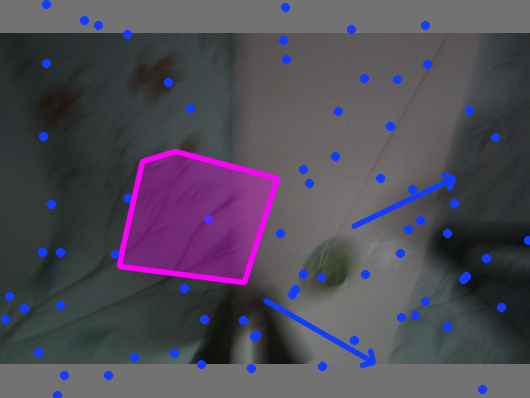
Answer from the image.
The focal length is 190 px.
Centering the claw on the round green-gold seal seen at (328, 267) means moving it 1.6 in to the right and 0.5 in up.
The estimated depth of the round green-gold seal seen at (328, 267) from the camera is 3.9 in.
